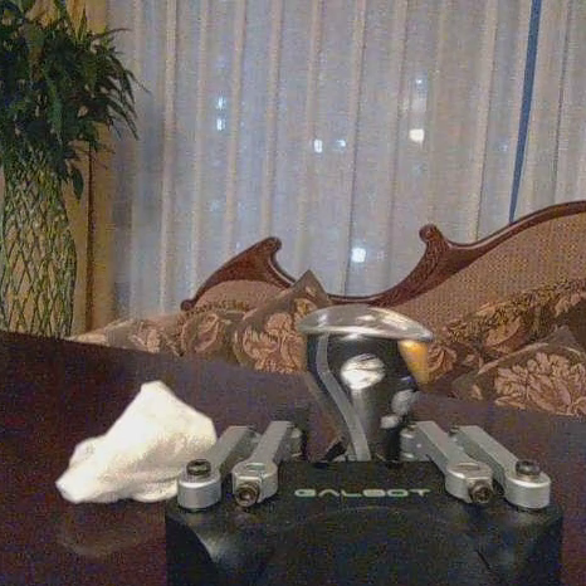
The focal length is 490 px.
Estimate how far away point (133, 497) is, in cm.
23.4
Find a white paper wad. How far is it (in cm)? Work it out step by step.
Pixel: (136, 444)
Endpoints: (100, 502), (180, 400)
Apparent size = sqrt((180 - 100)**2 + (502 - 400)**2) = 130 px
True size ~ 6.9 cm
Depth = focal length * true size / apparent size = 490 * 6.9 / 130 = 26.0 cm
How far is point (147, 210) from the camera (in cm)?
258.2
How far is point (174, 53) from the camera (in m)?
2.440
